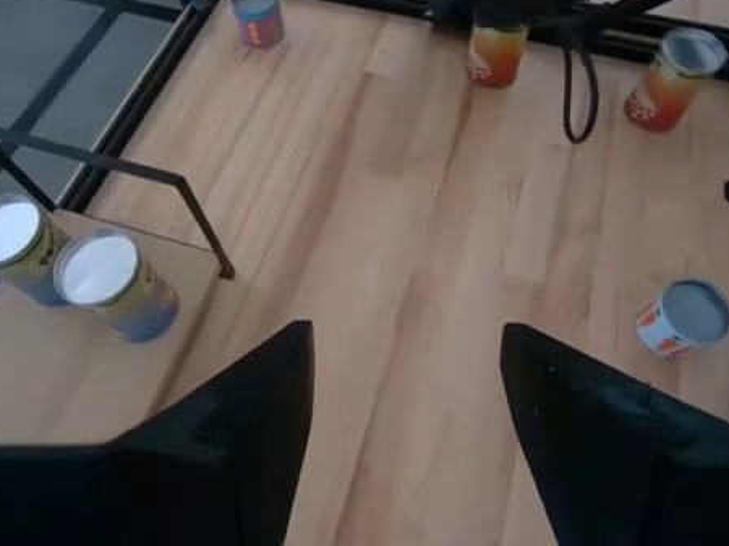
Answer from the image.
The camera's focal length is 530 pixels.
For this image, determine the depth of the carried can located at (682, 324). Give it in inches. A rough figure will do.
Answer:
19 inches
